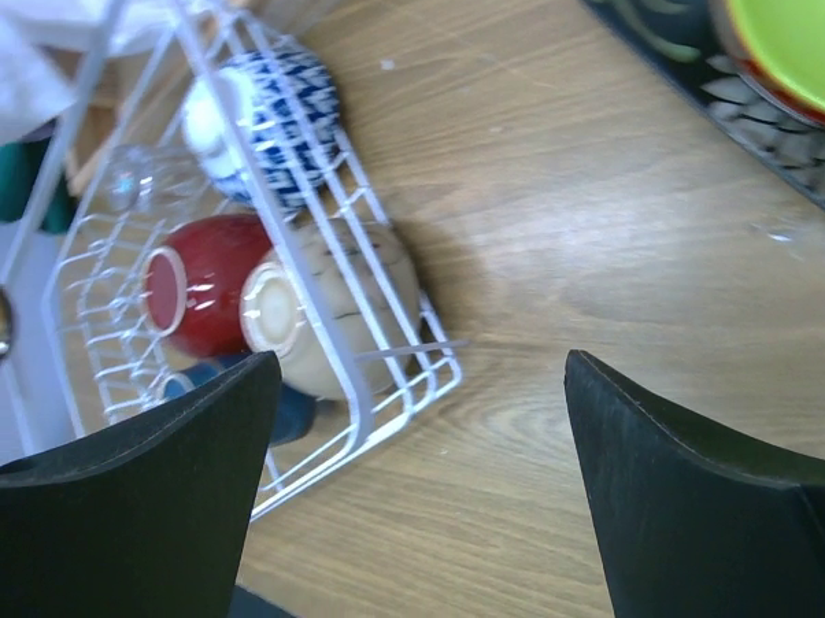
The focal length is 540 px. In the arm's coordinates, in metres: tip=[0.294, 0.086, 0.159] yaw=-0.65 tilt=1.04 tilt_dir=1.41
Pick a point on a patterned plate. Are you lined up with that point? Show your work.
Patterned plate: at (650, 2)
Spot straight below the gripper: (613, 328)
Error right in the image ≈ 0.026 m
Error up in the image ≈ 0.141 m
Image right, in the arm's axes = (cos(yaw), sin(yaw)) = (cos(-0.65), sin(-0.65)) = (0.796, -0.605)
Image up, in the arm's axes = (-sin(yaw), cos(yaw)) = (0.605, 0.796)
Move = error right × image right + error up × image up = 0.026 × (0.796, -0.605) + 0.141 × (0.605, 0.796) = (0.106, 0.097) m
Target = tip + move = (0.294, 0.086) + (0.106, 0.097) = (0.400, 0.183) m
Length of the move = √(0.106² + 0.097²) = 0.144 m
Lined up (within 0.02 m)? 0.144 ≥ 0.02, so no
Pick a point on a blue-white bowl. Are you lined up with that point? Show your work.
Blue-white bowl: at (254, 91)
Spot straight below the gripper: (613, 328)
Error right in the image ≈ -0.195 m
Error up in the image ≈ 0.141 m
Image right, in the arm's axes = (cos(yaw), sin(yaw)) = (cos(-0.65), sin(-0.65)) = (0.796, -0.605)
Image up, in the arm's axes = (-sin(yaw), cos(yaw)) = (0.605, 0.796)
Move = error right × image right + error up × image up = -0.195 × (0.796, -0.605) + 0.141 × (0.605, 0.796) = (-0.070, 0.230) m
Target = tip + move = (0.294, 0.086) + (-0.070, 0.230) = (0.224, 0.316) m
Length of the move = √((-0.070)² + 0.230²) = 0.240 m
Lined up (within 0.02 m)? 0.240 ≥ 0.02, so no
